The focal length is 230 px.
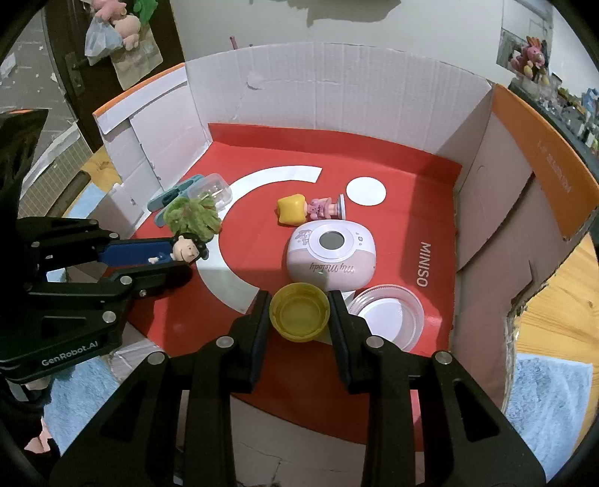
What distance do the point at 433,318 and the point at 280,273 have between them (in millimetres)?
99

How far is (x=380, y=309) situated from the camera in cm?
12.0

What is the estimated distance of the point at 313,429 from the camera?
87mm

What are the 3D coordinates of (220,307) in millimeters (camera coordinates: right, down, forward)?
(-48, 41, 134)

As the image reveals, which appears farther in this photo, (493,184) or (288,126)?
(288,126)

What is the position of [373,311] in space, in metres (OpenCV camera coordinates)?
(0.042, 0.039, 0.121)

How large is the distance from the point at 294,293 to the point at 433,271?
93 mm

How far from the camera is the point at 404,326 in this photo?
11.3 centimetres

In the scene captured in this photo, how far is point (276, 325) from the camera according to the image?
112 mm

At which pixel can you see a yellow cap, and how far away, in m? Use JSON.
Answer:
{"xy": [300, 317], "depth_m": 0.116}

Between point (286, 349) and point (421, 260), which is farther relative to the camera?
point (421, 260)

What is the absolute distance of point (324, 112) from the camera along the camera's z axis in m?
0.18

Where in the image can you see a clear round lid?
(386, 317)

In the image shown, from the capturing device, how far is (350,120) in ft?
0.57

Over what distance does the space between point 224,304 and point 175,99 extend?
0.20 m

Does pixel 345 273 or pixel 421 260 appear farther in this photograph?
pixel 421 260

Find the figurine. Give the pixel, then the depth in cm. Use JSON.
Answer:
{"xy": [185, 250], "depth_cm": 14.1}

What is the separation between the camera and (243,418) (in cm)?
9.2

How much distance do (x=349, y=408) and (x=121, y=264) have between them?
0.16 meters

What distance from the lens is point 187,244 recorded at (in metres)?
0.14
